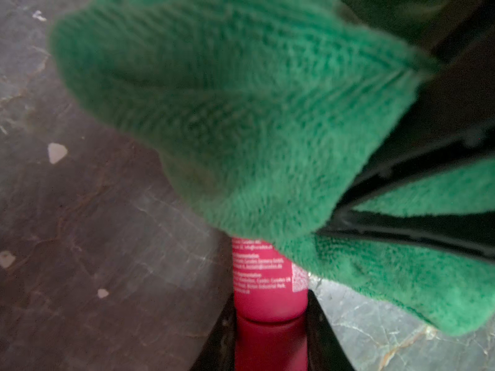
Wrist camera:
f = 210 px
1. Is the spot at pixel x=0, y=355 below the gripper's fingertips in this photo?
yes
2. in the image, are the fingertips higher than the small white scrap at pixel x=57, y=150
no
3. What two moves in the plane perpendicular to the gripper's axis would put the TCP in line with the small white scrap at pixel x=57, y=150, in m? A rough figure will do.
left: 0.10 metres, up: 0.06 metres
